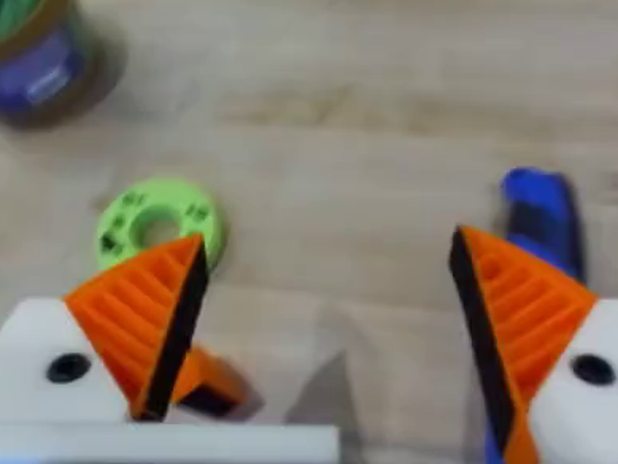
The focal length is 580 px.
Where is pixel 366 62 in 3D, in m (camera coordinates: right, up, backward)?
(0.047, 0.139, -0.473)

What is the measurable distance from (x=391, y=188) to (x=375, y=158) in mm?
28

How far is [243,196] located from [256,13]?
0.607 ft

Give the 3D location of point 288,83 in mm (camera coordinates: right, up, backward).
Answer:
(-17, 122, -474)

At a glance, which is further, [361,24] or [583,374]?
[361,24]

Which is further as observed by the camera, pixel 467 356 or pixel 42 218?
pixel 42 218

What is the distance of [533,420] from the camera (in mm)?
139

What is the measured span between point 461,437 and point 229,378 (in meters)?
0.145

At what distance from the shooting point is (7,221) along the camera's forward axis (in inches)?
17.78

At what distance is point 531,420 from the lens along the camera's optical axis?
0.140 metres

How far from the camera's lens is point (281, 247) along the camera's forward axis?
1.357 ft

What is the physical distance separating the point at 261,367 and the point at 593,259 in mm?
229

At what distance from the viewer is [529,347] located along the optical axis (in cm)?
16.6

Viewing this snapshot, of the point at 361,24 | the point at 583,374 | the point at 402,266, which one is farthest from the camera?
the point at 361,24

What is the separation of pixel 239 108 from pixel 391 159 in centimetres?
13.3

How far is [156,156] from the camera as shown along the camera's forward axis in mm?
459

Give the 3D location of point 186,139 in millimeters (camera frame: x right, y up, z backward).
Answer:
(-98, 75, -463)

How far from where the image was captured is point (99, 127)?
0.479m

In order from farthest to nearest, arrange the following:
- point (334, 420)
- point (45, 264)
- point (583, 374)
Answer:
point (45, 264) → point (334, 420) → point (583, 374)

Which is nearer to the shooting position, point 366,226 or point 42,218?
point 366,226

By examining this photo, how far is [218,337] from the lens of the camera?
39.3cm

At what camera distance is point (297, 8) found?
1.669 feet

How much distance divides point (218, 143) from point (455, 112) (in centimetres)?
18.5
